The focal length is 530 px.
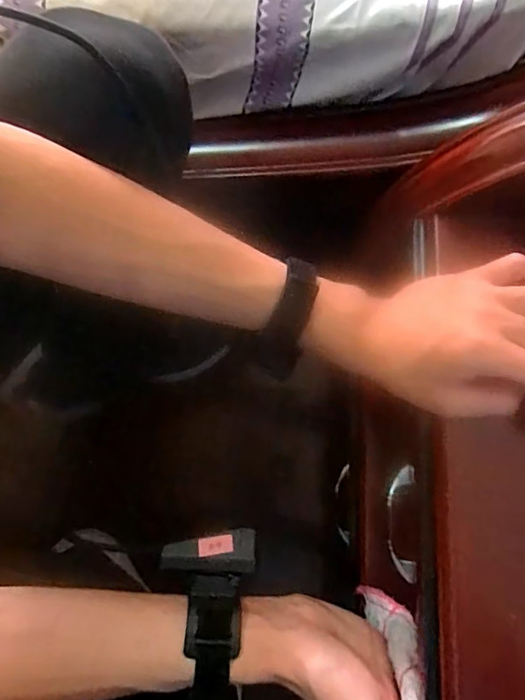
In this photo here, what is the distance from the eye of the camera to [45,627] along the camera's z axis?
0.333 metres

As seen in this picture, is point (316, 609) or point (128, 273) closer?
point (128, 273)

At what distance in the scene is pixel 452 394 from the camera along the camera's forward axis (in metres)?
0.329

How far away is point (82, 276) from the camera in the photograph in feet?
1.016

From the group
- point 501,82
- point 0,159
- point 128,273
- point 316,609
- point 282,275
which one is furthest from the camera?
point 501,82

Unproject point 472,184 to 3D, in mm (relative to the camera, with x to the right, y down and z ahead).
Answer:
(144, -114, 352)

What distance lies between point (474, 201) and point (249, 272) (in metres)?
0.197

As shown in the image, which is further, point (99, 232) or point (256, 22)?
point (256, 22)

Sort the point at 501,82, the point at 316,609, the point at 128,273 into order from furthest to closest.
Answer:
the point at 501,82
the point at 316,609
the point at 128,273

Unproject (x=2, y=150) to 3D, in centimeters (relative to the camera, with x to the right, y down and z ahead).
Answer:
(-13.1, -10.3, 26.9)

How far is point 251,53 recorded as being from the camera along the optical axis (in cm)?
40.8

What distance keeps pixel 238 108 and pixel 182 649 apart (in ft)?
1.394

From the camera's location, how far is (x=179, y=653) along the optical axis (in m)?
0.343

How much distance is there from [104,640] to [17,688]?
5.0 cm

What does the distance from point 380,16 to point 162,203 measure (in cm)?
22.1

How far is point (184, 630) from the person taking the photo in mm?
349

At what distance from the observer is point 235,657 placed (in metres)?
0.351

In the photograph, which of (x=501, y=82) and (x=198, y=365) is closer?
(x=501, y=82)

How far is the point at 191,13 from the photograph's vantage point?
39.5 cm

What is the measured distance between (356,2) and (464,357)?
269 mm

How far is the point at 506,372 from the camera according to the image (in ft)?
0.995

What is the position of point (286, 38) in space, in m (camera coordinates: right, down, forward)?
(0.019, -0.240, 0.395)

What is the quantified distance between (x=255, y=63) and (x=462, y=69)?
0.173m
